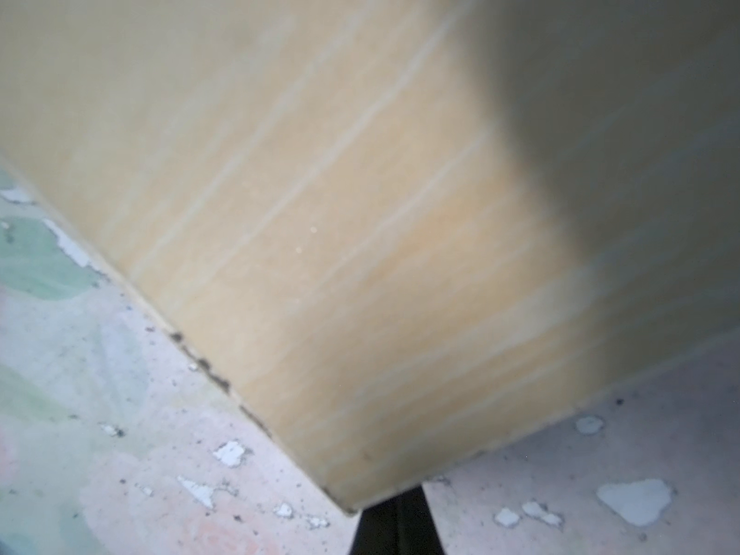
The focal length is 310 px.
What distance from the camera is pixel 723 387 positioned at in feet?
0.231

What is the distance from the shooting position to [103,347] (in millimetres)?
95

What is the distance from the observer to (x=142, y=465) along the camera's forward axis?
111mm

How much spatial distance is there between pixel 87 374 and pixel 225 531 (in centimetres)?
7.1

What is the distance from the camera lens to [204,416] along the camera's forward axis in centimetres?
9.8

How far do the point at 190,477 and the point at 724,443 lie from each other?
0.160 m

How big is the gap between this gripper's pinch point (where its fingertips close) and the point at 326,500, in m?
0.028

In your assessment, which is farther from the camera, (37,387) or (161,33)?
(37,387)

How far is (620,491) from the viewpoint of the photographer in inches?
3.34

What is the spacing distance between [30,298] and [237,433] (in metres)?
0.068

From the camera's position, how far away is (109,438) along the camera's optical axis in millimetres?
108

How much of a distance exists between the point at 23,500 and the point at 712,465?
237 mm

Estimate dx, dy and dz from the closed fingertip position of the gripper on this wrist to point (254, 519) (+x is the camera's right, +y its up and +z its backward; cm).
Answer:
(-4.7, -2.8, -1.8)

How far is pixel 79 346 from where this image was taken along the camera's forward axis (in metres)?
0.097

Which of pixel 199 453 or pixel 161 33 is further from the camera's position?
pixel 199 453

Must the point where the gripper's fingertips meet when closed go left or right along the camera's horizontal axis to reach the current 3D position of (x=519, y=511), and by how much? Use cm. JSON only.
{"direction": "right", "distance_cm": 4.1}

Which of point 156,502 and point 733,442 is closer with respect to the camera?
point 733,442

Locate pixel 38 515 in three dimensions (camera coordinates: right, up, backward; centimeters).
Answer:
(-13.3, -9.0, -13.0)

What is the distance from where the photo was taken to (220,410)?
9.7 centimetres

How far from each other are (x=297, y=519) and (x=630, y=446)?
0.106m

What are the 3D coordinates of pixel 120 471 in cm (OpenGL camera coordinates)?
(-8.8, -6.4, -11.3)

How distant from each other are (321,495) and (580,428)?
8.2 cm

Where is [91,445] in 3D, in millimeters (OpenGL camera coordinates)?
(-96, -54, -111)

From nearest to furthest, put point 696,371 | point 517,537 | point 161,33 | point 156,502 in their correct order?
point 161,33, point 696,371, point 517,537, point 156,502

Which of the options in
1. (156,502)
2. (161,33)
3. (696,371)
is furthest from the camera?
(156,502)

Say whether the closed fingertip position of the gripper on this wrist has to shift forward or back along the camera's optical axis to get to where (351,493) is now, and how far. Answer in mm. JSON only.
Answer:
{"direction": "back", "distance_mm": 29}

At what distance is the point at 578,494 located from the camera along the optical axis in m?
0.087
